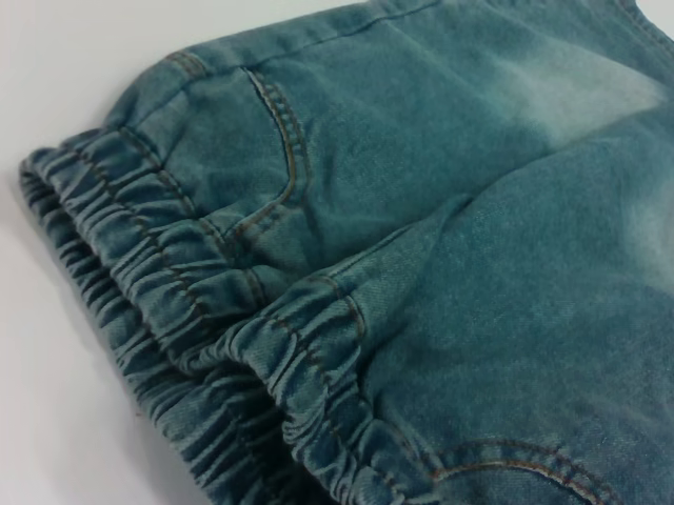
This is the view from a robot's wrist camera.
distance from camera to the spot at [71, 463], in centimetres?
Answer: The spot at [71, 463] sits about 18.8 centimetres away.
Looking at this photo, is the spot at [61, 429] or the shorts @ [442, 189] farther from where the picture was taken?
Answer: The shorts @ [442, 189] is more distant.
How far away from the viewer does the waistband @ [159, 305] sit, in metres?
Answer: Estimated at 0.205 metres.
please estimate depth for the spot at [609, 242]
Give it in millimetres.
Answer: The depth is 298 millimetres.
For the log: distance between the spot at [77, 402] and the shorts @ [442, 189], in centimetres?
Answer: That's roughly 17.7 centimetres.
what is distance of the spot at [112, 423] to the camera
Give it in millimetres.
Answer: Roughly 198 millimetres.
